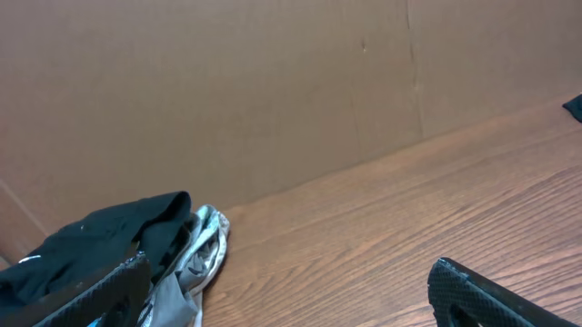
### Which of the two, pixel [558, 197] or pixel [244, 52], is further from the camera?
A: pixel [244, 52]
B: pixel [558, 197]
A

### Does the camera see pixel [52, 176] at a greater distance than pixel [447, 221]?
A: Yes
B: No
A

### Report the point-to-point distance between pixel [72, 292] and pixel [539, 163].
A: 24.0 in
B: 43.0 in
A

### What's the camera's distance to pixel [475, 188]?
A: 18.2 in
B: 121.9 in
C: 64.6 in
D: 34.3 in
A

